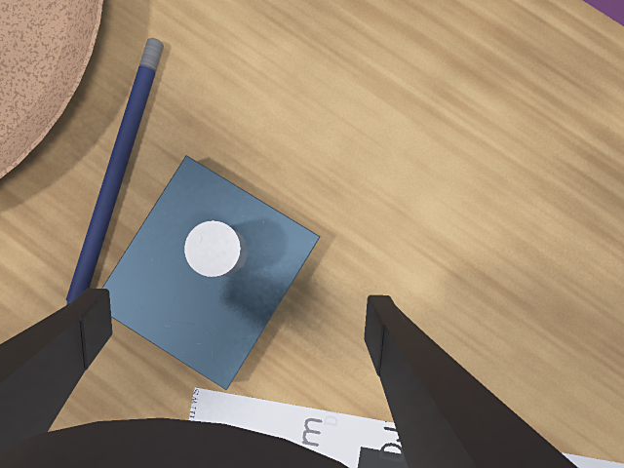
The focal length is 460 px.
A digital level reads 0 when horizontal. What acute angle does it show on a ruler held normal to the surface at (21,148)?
47 deg

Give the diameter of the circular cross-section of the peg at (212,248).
0.021 m

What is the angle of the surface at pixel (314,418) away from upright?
90 deg

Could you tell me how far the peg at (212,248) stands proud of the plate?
0.030 m

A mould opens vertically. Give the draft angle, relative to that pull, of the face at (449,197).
90 deg

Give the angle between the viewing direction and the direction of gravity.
5 deg

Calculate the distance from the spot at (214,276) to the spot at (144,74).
0.108 m

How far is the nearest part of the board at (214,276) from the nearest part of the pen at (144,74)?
0.008 m

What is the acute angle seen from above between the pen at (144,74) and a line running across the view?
74 deg

